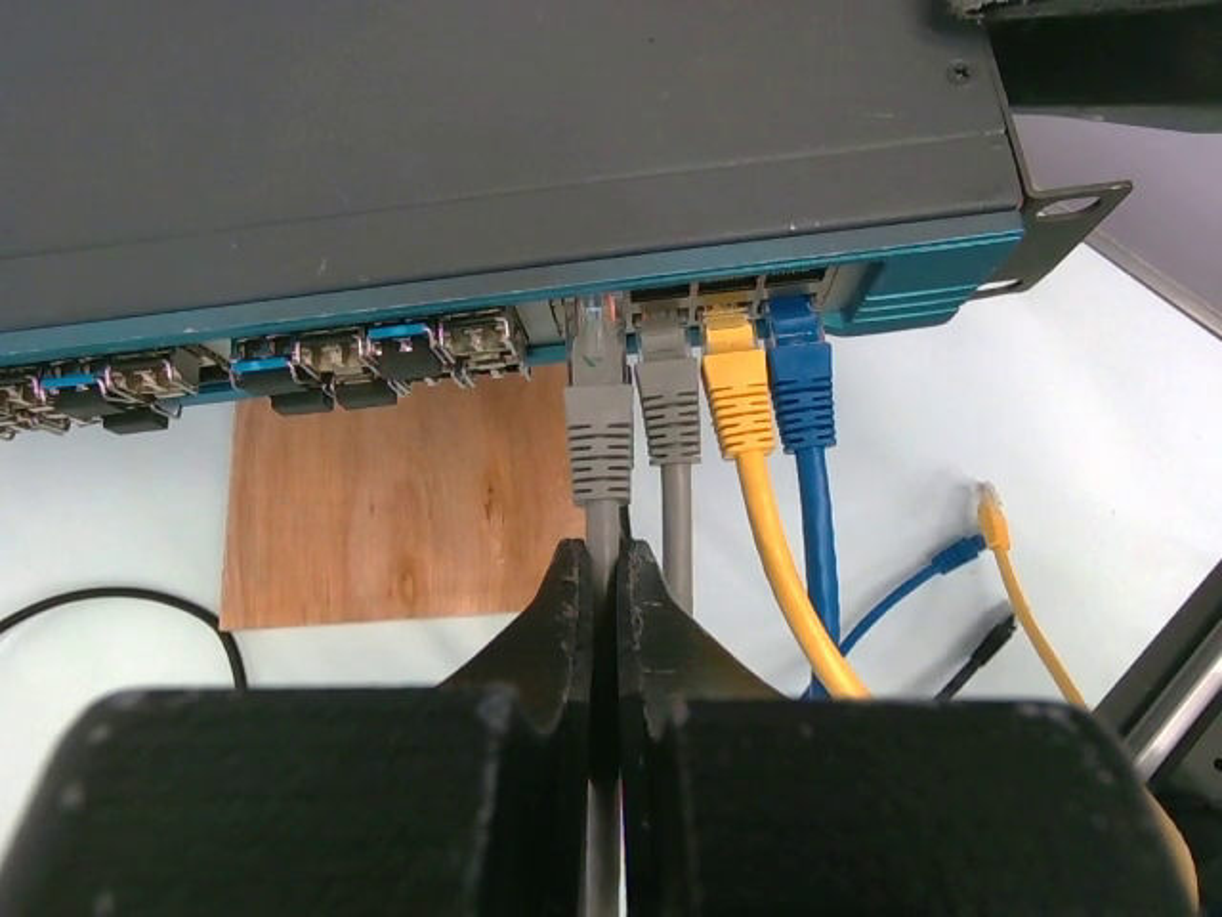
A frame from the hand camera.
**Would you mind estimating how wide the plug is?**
1.3 centimetres.

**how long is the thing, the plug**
4.1 centimetres.

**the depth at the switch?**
14.8 centimetres.

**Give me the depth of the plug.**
14.0 centimetres.

